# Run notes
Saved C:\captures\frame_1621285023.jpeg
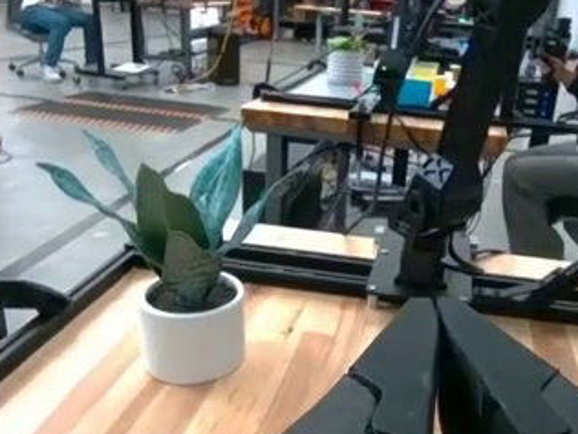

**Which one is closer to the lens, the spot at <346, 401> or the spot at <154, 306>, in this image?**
The spot at <346, 401>.

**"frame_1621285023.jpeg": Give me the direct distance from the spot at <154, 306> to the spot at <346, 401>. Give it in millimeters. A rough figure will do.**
542 millimetres.

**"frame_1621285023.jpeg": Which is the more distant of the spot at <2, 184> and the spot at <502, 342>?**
The spot at <2, 184>.

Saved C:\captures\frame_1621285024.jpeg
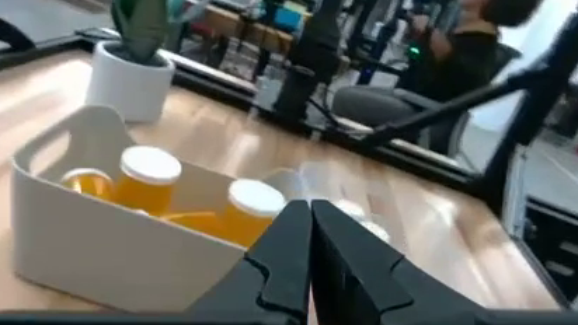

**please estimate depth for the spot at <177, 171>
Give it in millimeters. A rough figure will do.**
349 millimetres.

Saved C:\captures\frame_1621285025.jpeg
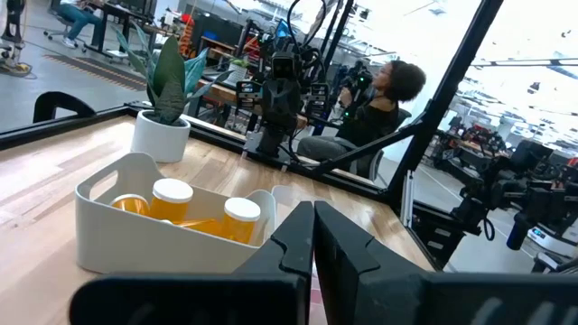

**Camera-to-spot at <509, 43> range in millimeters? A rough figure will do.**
3943 millimetres.

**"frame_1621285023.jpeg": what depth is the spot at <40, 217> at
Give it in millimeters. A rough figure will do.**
3290 millimetres.

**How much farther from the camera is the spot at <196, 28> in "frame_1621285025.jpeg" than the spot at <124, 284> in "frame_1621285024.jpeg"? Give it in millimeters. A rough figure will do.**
3952 millimetres.

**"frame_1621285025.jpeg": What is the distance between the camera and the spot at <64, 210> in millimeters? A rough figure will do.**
356 millimetres.

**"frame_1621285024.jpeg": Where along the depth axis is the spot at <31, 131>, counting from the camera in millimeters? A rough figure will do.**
461 millimetres.

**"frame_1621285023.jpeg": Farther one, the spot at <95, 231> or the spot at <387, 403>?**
The spot at <95, 231>.

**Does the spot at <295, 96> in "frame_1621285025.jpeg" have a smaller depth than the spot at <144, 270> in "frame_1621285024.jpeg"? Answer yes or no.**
No.

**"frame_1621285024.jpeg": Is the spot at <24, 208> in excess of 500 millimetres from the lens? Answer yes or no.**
No.

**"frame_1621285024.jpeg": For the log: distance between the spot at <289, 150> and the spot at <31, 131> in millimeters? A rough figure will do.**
345 millimetres.

